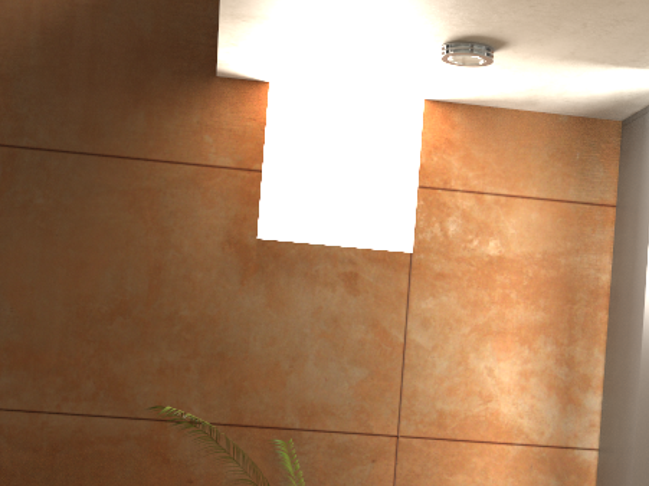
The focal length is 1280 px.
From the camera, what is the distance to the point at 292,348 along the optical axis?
487cm

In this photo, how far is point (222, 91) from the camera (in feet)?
16.2

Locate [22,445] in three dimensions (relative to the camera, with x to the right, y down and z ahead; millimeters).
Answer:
(-1112, 747, 4745)

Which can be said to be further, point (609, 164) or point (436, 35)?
point (609, 164)

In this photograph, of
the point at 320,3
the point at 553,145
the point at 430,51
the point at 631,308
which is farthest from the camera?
the point at 553,145

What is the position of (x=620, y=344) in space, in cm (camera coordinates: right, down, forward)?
(113, 38, 479)

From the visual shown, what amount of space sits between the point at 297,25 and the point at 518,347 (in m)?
1.61

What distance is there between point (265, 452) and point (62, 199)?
121 centimetres

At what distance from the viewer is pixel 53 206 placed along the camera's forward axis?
15.9ft

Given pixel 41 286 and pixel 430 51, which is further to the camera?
pixel 41 286

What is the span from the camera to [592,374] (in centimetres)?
497

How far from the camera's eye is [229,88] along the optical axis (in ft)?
16.2

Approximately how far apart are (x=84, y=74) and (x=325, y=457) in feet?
5.58

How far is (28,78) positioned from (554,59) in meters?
1.96

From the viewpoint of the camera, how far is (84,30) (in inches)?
193

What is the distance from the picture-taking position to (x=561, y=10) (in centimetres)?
371

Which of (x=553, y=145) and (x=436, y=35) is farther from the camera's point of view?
(x=553, y=145)

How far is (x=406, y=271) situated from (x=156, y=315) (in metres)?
0.97

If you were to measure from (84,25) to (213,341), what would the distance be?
4.18 ft

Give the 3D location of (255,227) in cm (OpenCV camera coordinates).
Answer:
(-26, -5, 490)

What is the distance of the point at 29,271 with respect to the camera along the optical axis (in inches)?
189

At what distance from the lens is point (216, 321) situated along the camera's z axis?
4.85 meters

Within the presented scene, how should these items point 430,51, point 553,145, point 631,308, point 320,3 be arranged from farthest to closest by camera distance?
point 553,145, point 631,308, point 430,51, point 320,3
